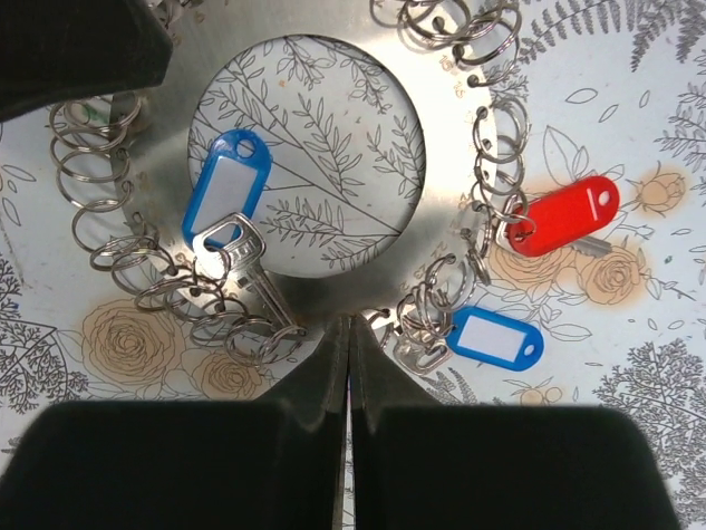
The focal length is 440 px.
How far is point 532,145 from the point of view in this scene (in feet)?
0.560

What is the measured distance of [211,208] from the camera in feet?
0.539

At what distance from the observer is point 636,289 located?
0.636 ft

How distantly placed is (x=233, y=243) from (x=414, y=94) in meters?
0.088

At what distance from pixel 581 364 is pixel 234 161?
177 millimetres

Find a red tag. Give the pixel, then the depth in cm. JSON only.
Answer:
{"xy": [560, 215], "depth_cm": 17.6}

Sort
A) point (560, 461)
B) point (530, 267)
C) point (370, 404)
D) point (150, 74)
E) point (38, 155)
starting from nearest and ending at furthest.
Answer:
point (560, 461)
point (370, 404)
point (150, 74)
point (38, 155)
point (530, 267)

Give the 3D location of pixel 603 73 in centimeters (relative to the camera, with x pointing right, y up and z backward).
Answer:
(9.6, 7.3, -16.6)

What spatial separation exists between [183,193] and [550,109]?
14.2cm

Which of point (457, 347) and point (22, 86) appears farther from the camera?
point (457, 347)

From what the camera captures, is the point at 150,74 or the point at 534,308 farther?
the point at 534,308

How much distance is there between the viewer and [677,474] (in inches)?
9.02

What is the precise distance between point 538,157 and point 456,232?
4.3 centimetres

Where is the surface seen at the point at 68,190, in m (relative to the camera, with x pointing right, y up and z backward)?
(-0.103, 0.027, -0.158)

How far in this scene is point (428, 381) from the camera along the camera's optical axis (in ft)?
0.645

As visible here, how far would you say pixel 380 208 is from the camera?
0.564ft

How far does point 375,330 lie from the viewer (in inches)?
7.34

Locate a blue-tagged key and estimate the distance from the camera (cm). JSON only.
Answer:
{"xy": [225, 199], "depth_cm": 16.4}

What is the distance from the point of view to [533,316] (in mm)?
193
